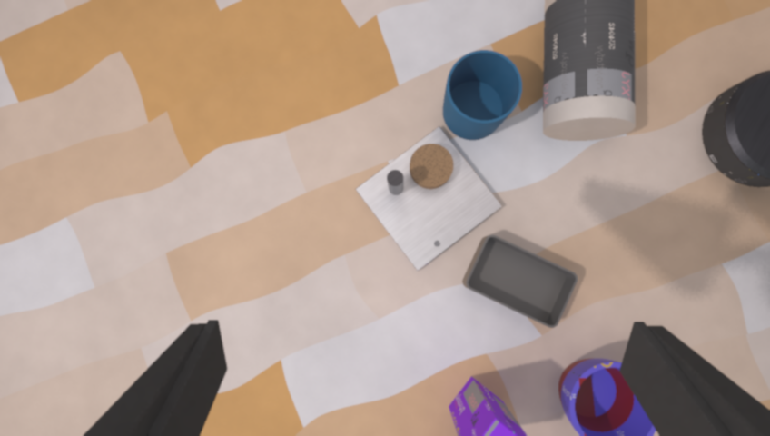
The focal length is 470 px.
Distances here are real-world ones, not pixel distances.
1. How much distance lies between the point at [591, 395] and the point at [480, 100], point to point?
24.7 centimeters
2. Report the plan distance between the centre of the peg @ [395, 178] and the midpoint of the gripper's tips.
7.5 centimeters
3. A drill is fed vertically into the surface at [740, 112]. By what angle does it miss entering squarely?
1 degree
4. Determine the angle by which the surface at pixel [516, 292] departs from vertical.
90 degrees
